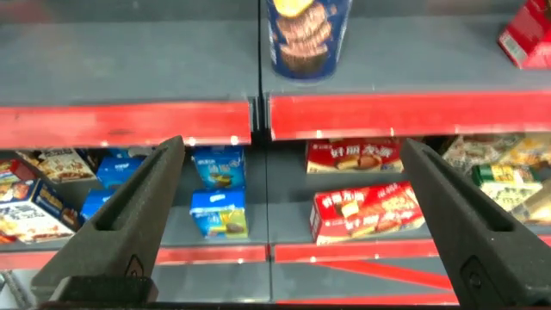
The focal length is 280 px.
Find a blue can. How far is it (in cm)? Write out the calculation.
Pixel: (306, 26)
Edge pixels: (270, 40), (342, 40)
Size in the image = 342 - 270 = 72 px
True size ~ 6.2 cm
Depth = focal length * true size / size in the image = 280 * 6.2 / 72 = 24.1 cm
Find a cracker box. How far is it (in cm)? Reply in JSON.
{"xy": [370, 211], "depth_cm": 50.4}
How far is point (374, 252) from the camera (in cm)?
59.7
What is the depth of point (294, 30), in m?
0.23
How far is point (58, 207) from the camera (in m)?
0.54
